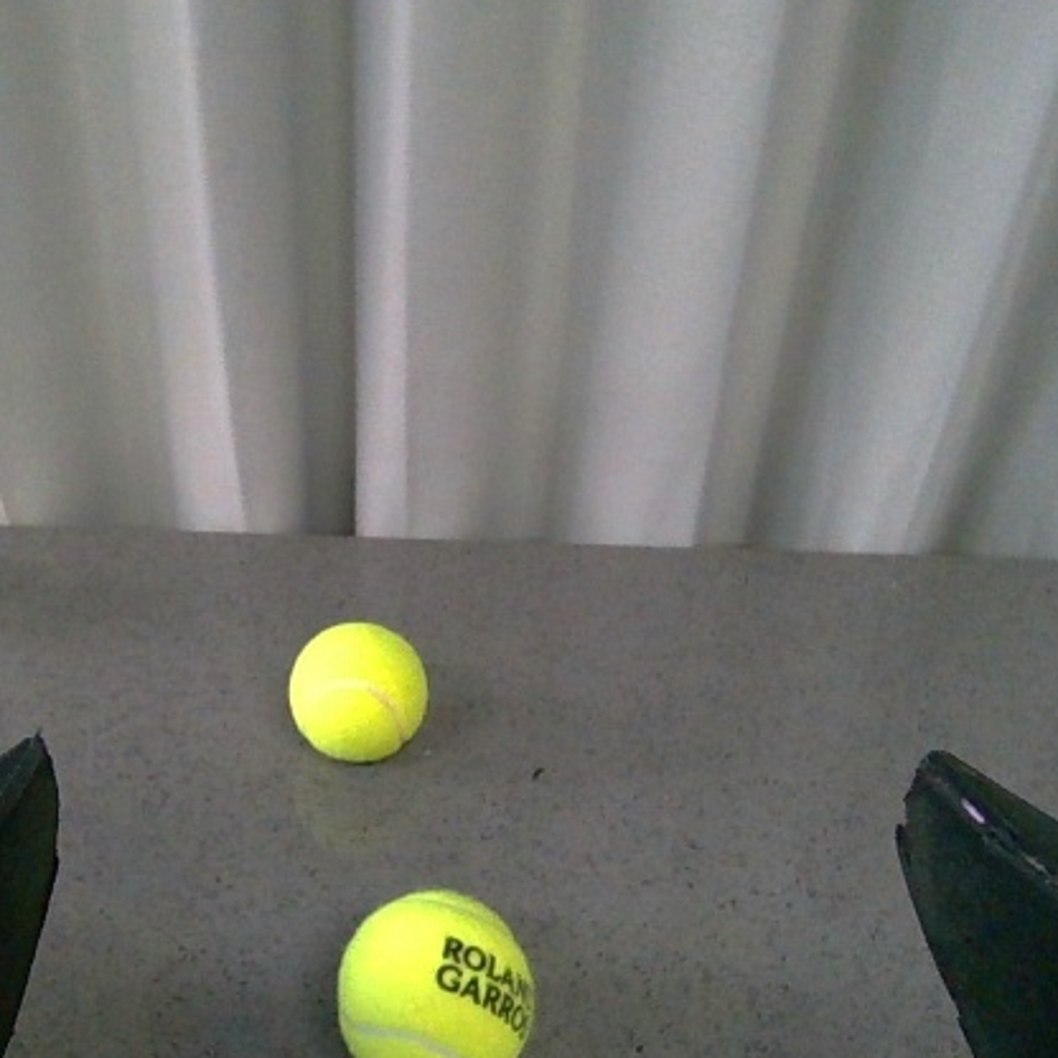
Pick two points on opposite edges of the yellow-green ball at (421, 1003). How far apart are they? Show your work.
True span ≈ 6.5 cm
Edge pixels: (347, 1041), (522, 953)
Span in pixels = √((522 − 347)² + (1041 − 953)²) = 196 px
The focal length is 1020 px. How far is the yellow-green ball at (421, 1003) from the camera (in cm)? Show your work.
Distance = focal length × true span / span in pixels = 1020 × 6.5 / 196 = 33.8 cm
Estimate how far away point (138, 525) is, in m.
0.74
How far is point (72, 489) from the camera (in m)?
0.73
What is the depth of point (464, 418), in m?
0.67
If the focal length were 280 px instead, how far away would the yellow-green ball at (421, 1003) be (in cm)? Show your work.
Distance = focal length × true span / span in pixels = 280 × 6.5 / 196 = 9.3 cm
